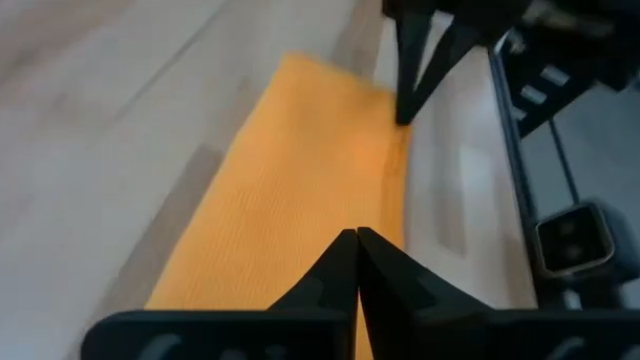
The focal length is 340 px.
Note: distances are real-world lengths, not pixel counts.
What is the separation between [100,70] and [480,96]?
331mm

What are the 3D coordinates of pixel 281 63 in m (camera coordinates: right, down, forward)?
(-0.027, -0.081, 0.237)

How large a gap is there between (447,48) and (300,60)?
107mm

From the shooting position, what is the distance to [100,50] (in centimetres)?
19.4

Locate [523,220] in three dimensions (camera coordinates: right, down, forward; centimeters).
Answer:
(15.6, 3.1, 25.7)

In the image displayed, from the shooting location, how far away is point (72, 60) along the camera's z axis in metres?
0.18

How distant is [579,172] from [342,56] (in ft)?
8.00

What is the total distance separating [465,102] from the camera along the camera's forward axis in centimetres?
33.1

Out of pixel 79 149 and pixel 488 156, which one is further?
pixel 488 156

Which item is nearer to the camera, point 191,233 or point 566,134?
point 191,233

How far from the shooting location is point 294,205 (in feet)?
0.58

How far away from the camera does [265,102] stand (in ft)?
0.69

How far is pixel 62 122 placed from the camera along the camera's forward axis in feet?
0.53

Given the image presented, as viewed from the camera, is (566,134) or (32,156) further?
(566,134)

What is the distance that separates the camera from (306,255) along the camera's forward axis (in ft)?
0.53

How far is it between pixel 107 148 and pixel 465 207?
223 millimetres

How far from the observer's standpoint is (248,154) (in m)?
0.18

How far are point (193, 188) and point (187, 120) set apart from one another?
0.04m

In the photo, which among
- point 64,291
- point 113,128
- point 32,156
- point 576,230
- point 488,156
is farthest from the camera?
point 488,156

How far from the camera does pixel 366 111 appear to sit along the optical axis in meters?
0.23

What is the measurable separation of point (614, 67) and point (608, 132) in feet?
9.03

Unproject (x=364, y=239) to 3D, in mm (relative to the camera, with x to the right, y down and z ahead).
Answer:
(12, 17, 94)

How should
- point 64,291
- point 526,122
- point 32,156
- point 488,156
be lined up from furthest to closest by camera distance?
1. point 526,122
2. point 488,156
3. point 32,156
4. point 64,291
